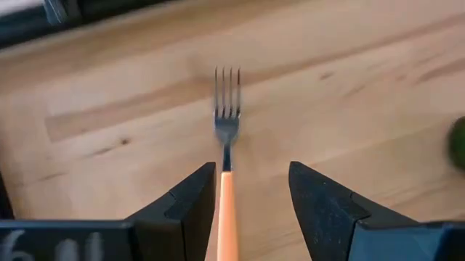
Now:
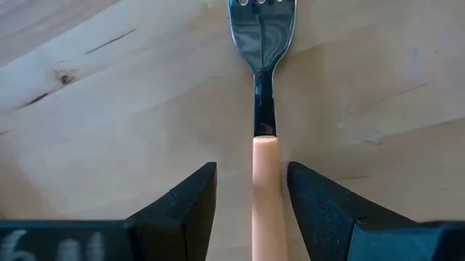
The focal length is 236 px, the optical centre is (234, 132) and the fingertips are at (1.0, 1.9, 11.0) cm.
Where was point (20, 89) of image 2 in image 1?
[95, 145]
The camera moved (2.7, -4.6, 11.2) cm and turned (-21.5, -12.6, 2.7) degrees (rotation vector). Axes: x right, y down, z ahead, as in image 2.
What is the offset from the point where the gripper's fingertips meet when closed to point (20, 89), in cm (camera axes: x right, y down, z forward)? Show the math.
Same point in image 1: (95, 145)
Lens distortion: small
Corrected for the turn = (95, 145) rotated by (21.5, 12.6, -2.7) degrees = (152, 62)
Parallax in x = 152 − 20 = 132 px
Pixels from centre = 152 − 234 = -82 px
Depth = (focal length × move right − pixels from centre × move ahead) ÷ parallax = (236 × 2.7 − (-82) × 11.2) ÷ 132 = (637.2 − (-918.4)) ÷ 132 = 1555.6 ÷ 132 = 11.8 cm
Right of the camera = (x − centre x) × depth ÷ focal length = (20 − 234) × 11.8 ÷ 236 = -10.7 cm
Down from the camera = (y − centre y) × depth ÷ focal length = (89 − 132) × 11.8 ÷ 236 = -2.2 cm
From the fingertips = (right, down, depth) − fingertips = (-10.7, -2.2, 11.8) − (1.0, 1.9, 11.0) = (-11.7, -4.1, 0.8) cm
Would the fingertips close on that exact spot? no
